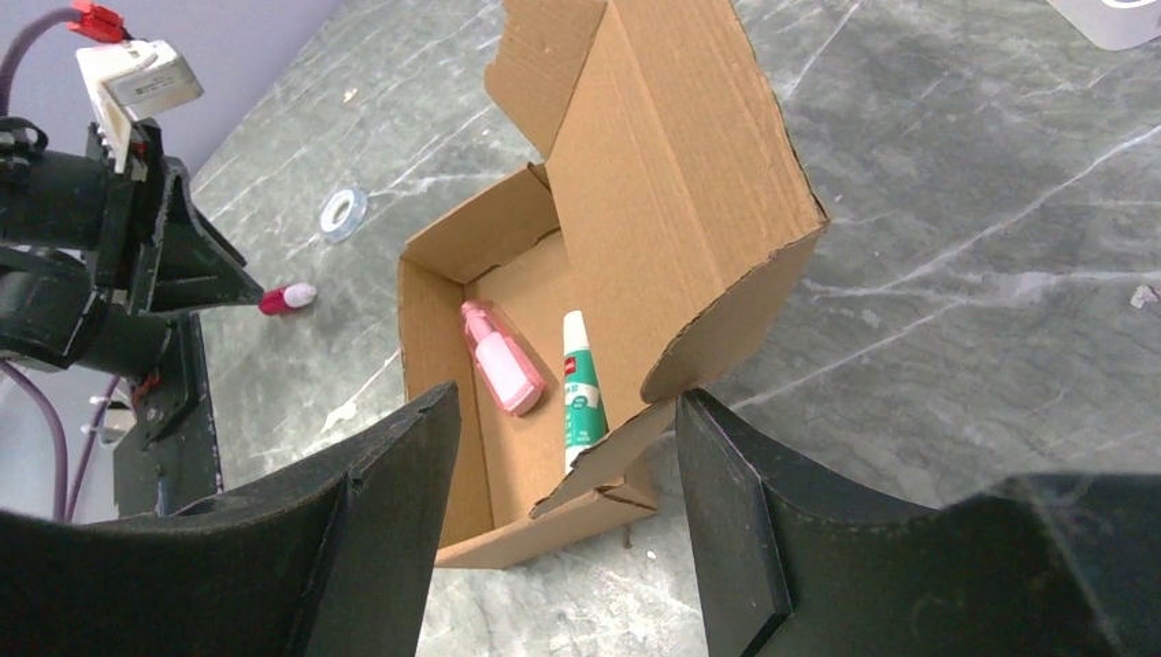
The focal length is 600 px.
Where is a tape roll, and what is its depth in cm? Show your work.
Pixel: (344, 208)
Edge pixels: (329, 241), (355, 188)
Apparent size = sqrt((355 - 329)^2 + (241 - 188)^2) = 59 px
Actual size: about 5.0 cm
Distance from the camera = focal length * actual size / apparent size = 600 * 5.0 / 59 = 50.8 cm
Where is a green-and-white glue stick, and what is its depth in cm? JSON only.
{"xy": [586, 424], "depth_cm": 27.5}
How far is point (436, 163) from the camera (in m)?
0.456
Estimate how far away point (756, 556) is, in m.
0.079
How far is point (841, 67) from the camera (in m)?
0.300
